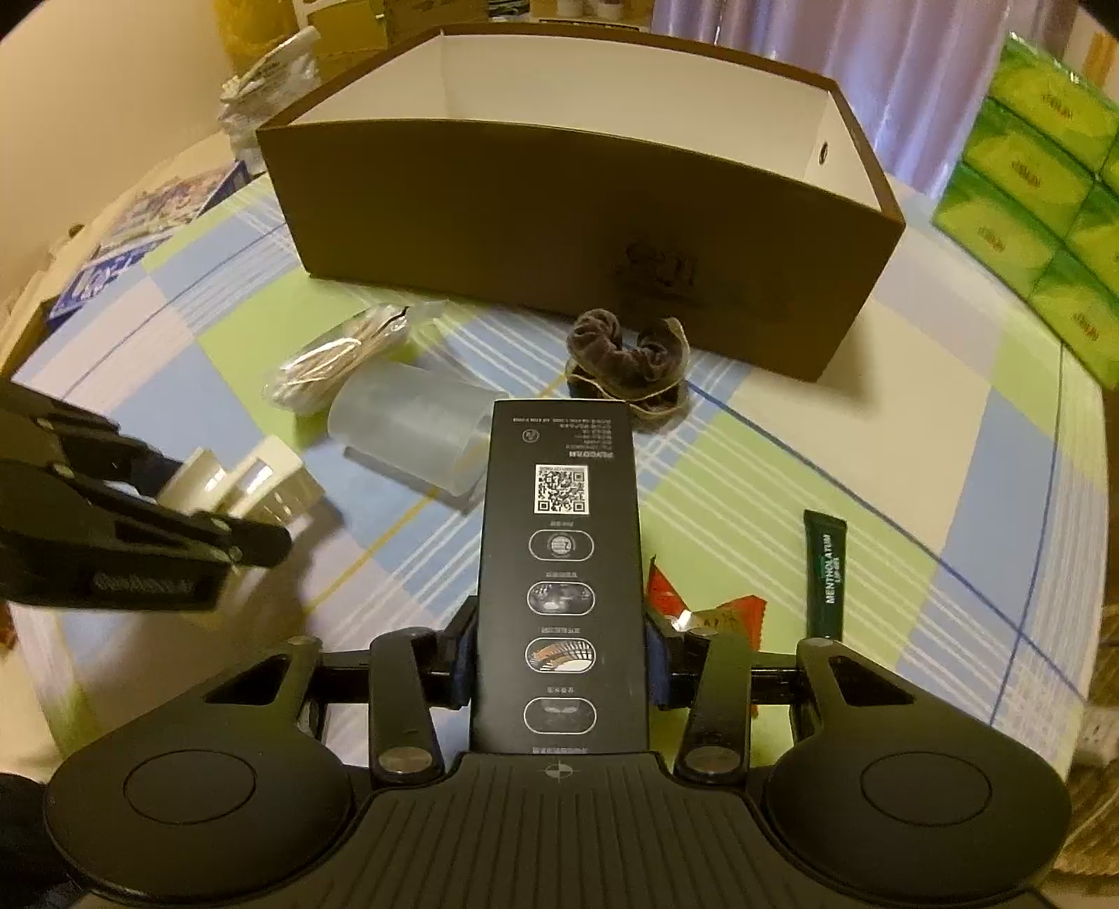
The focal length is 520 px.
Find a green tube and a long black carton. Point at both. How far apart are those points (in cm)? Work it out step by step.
Green tube: at (826, 570), depth ≈ 21.1 cm
Long black carton: at (564, 560), depth ≈ 12.5 cm
Difference in the image plane ≈ 12.1 cm
Depth difference = 21.1 - 12.5 = 8.6 cm
Total distance = √(difference in the image plane² + depth difference²) = √(12.1² + 8.6²) = 14.8 cm
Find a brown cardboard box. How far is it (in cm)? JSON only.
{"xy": [560, 203], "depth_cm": 22.2}
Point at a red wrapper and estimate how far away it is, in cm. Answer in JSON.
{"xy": [743, 615], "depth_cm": 19.6}
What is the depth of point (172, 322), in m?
0.29
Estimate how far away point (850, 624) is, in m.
0.21
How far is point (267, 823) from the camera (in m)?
0.04
